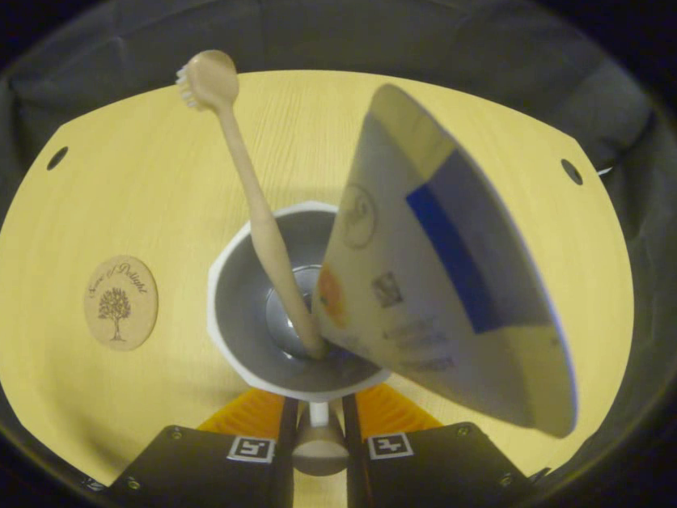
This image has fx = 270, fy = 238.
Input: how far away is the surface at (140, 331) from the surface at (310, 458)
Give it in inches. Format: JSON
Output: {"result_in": 7.0}
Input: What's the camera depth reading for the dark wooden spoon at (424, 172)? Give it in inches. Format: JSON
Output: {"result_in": null}
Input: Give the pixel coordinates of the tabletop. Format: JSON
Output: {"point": [154, 175]}
